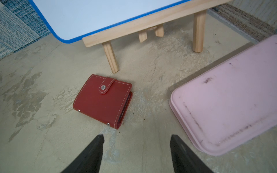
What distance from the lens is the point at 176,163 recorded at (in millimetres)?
84

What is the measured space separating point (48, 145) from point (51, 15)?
0.728ft

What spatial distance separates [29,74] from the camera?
307 millimetres

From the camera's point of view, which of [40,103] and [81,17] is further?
[40,103]

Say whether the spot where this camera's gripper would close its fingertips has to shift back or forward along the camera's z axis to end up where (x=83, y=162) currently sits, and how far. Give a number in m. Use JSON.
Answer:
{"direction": "back", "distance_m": 0.033}

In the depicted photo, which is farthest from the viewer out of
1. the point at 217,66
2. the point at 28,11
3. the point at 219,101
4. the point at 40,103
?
the point at 28,11

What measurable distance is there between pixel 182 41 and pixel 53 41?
1.430 ft

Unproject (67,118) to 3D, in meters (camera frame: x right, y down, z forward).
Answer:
(-0.149, 0.065, 0.209)

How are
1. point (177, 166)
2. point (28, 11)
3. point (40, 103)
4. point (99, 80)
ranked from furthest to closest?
point (28, 11) → point (40, 103) → point (99, 80) → point (177, 166)

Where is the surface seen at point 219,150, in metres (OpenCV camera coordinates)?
(0.096, 0.070, 0.113)

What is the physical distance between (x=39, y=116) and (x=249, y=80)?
40.4 cm

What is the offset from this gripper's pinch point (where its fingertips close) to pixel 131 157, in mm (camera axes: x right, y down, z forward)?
(-9, 55, 59)

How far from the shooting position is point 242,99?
12.6 centimetres

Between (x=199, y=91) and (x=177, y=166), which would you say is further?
(x=199, y=91)

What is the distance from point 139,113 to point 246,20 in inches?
13.15

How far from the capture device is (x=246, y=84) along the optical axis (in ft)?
0.433

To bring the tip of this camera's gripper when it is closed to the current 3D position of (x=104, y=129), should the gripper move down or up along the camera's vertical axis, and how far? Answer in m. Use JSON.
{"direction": "down", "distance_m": 0.026}

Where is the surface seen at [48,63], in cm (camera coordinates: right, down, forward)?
(-27.8, -6.5, 30.6)

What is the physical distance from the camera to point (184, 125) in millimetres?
138

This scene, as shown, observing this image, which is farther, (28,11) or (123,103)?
(28,11)

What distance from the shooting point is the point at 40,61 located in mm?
323

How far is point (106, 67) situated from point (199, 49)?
0.684 feet

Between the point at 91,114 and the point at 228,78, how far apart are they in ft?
0.751

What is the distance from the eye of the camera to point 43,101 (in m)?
0.246

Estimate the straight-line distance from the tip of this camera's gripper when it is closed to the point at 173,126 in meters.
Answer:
0.087

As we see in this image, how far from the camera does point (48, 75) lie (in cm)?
28.4

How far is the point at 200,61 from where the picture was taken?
0.637 feet
